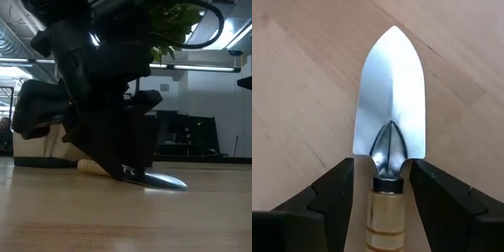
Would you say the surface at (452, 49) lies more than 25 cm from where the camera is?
No.
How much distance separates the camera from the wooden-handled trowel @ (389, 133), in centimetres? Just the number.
10.5
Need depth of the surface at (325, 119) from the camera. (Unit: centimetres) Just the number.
12.2
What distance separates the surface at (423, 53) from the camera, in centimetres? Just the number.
11.7
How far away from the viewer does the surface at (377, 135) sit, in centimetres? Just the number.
10.6
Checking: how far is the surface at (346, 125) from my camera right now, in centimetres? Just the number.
12.0
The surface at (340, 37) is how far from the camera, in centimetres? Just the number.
12.6
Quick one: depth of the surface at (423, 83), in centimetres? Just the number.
11.2
